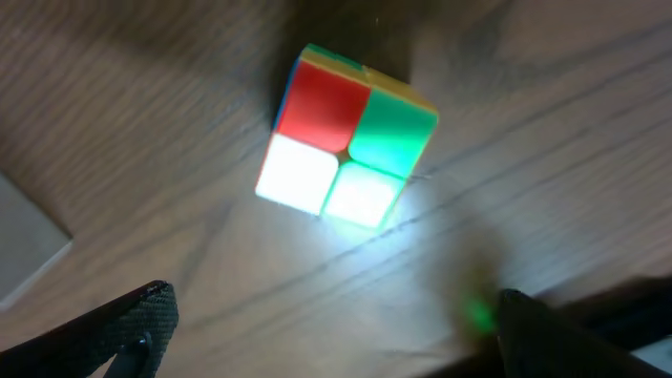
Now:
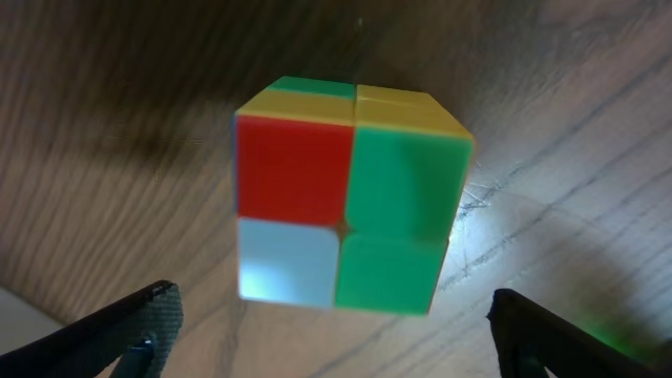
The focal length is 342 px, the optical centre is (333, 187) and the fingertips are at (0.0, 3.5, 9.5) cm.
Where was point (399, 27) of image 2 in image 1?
[402, 33]
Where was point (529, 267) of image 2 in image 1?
[447, 232]
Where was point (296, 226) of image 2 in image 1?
[314, 148]
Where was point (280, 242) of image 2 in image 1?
[299, 157]
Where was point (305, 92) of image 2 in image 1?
[332, 59]
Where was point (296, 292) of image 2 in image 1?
[296, 197]
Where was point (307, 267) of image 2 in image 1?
[311, 180]
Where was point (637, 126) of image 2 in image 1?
[534, 145]
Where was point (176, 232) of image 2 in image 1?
[181, 149]
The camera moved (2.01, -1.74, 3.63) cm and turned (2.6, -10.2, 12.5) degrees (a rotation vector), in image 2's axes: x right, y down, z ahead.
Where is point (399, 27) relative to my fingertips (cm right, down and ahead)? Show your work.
Match in image 1: (402, 33)
Lens distortion: small
Corrected for the turn = (402, 33) rotated by (-2.6, 10.2, -12.5) degrees = (431, 27)
Parallax in x = 431 − 399 = 32 px
Pixels from centre = 431 − 333 = 98 px
Depth = (focal length × move right − pixels from centre × move ahead) ÷ parallax = (342 × 2.01 − 98 × 3.63) ÷ 32 = (687.42 − 355.74) ÷ 32 = 331.68 ÷ 32 = 10.4 cm
Right of the camera = (x − centre x) × depth ÷ focal length = (399 − 333) × 10.4 ÷ 342 = 2.0 cm
Down from the camera = (y − centre y) × depth ÷ focal length = (27 − 187) × 10.4 ÷ 342 = -4.9 cm
Offset = (right, down, depth) − fingertips = (2.0, -4.9, 10.4) − (0.0, 3.5, 9.5) = (2.0, -8.4, 0.9) cm
Between the fingers? no
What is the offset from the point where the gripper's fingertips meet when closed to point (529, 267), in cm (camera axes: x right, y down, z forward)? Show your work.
Match in image 1: (447, 232)
Lens distortion: small
Corrected for the turn = (447, 232) rotated by (-2.6, 10.2, -12.5) degrees = (530, 217)
Parallax in y = 217 − 267 = -50 px
Pixels from centre = 217 − 187 = 30 px
Depth = (focal length × move down − pixels from centre × move ahead) ÷ parallax = (342 × (-1.74) − 30 × 3.63) ÷ (-50) = (-595.08 − 108.9) ÷ (-50) = -703.98 ÷ (-50) = 14.1 cm
Right of the camera = (x − centre x) × depth ÷ focal length = (529 − 333) × 14.1 ÷ 342 = 8.1 cm
Down from the camera = (y − centre y) × depth ÷ focal length = (267 − 187) × 14.1 ÷ 342 = 3.3 cm
Offset = (right, down, depth) − fingertips = (8.1, 3.3, 14.1) − (0.0, 3.5, 9.5) = (8.1, -0.2, 4.6) cm
Between the fingers? no
